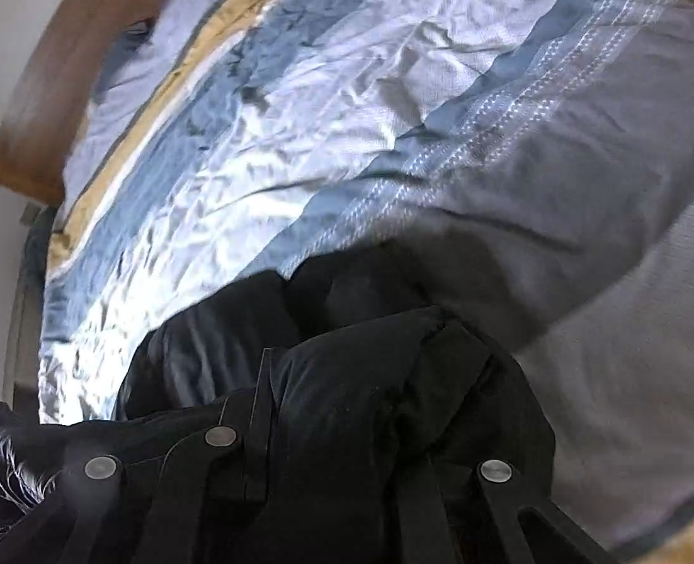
Depth of the point at (x=609, y=186) from the viewer (mm)?
Answer:
228 mm.
Estimate how far from the lens the point at (x=408, y=449) is. [mm]
Answer:
81 mm.
Determine whether the point at (x=71, y=211) or the point at (x=529, y=1) is closer to the camera.
Answer:
The point at (x=529, y=1).
How far do you reckon the point at (x=620, y=361) is from the point at (x=476, y=177) (mm)?
Answer:
178 mm.
